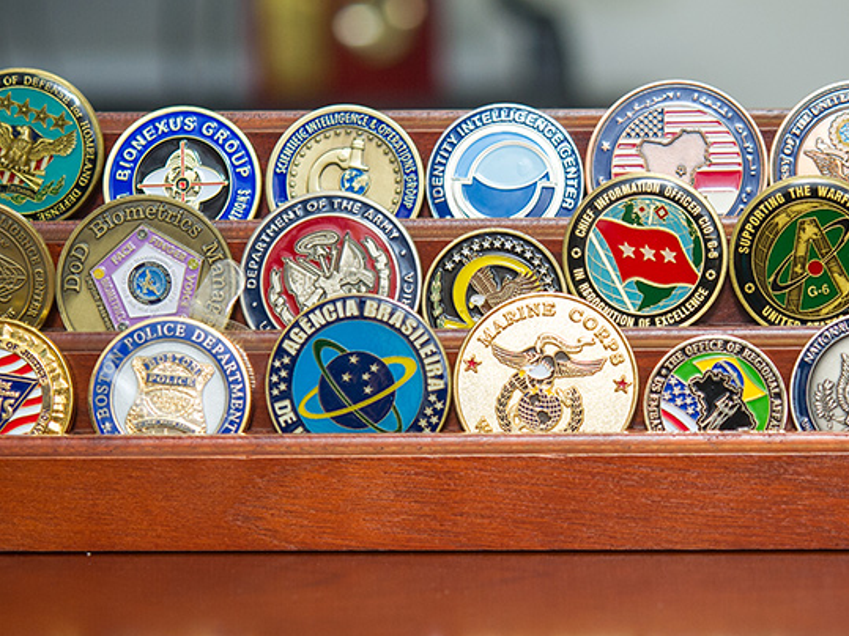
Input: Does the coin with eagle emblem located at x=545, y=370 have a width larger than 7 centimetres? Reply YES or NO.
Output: NO.
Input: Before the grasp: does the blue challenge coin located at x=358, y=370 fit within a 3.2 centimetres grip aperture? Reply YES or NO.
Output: NO.
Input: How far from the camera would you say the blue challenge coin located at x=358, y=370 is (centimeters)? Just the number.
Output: 48.6
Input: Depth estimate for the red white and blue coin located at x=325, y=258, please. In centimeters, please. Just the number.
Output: 51.3
